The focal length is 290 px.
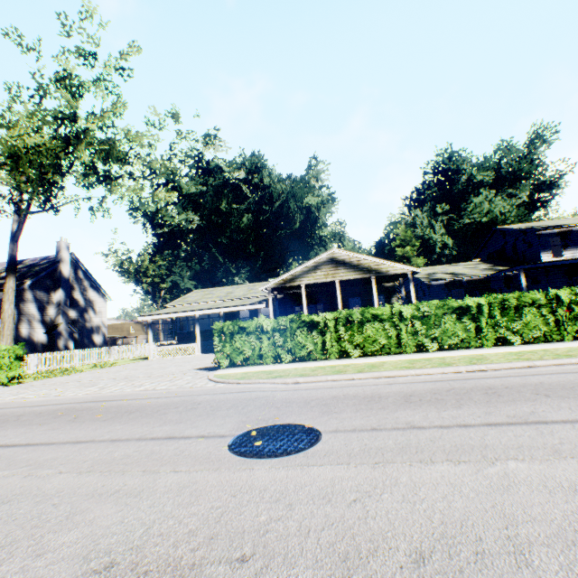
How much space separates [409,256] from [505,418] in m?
42.8

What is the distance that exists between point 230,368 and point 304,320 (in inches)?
129

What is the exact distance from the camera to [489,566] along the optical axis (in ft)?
4.86

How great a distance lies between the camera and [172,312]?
2223 cm

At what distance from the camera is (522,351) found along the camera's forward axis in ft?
26.6

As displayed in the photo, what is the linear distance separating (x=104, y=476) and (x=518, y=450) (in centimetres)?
404

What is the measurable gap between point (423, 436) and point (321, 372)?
462cm

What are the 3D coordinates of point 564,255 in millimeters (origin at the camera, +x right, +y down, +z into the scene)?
(24399, -3005, 25641)

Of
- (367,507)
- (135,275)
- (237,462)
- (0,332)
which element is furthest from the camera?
(135,275)

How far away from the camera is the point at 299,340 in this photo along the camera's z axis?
10.5m

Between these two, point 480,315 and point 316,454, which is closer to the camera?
point 316,454

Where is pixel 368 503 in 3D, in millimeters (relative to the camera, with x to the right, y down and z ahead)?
(582, 1561, 2104)

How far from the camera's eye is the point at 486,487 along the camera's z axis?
2.16 m

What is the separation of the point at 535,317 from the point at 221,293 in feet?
80.5

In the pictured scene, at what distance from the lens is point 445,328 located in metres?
9.91

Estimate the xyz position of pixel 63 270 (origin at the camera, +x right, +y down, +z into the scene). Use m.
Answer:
(-22.37, -1.84, 28.69)

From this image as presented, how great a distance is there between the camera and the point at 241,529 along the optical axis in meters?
1.96

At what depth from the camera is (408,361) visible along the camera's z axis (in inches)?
324

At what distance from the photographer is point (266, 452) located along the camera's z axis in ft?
10.4

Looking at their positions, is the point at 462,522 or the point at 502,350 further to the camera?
the point at 502,350

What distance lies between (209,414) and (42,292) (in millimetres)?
30916

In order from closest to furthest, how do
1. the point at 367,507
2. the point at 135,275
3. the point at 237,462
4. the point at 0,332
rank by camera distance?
the point at 367,507, the point at 237,462, the point at 0,332, the point at 135,275

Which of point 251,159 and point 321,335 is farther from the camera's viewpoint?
point 251,159
